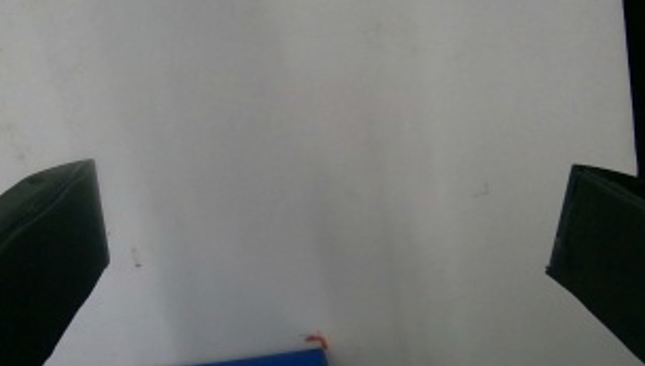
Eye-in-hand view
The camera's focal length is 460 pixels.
camera-to-pixel (x=398, y=269) distance	8 in.
3D dist pixel (x=398, y=269) to pixel (x=476, y=64)	4 in.
distance camera to pixel (x=424, y=166)	8 in.
depth at pixel (x=170, y=360)	9 in.
3D dist pixel (x=153, y=9) to pixel (x=170, y=360)	7 in.
nearer to lens (pixel (x=237, y=345) / pixel (x=476, y=64))	Pixel (x=476, y=64).
lens-to-pixel (x=153, y=9) distance	7 in.
